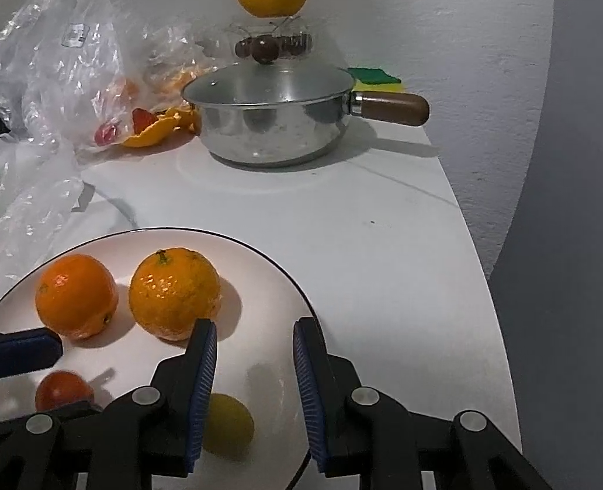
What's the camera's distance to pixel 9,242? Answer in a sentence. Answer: Pixel 9,242 is at a depth of 6.7 in.
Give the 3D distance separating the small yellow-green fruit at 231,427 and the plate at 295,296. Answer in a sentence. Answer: The 3D distance between the small yellow-green fruit at 231,427 and the plate at 295,296 comes to 2.5 in.
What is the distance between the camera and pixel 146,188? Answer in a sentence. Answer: Pixel 146,188 lies at roughly 11.5 in from the camera.
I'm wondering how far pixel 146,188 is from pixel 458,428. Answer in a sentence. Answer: The vector from pixel 458,428 to pixel 146,188 has a length of 11.6 in.
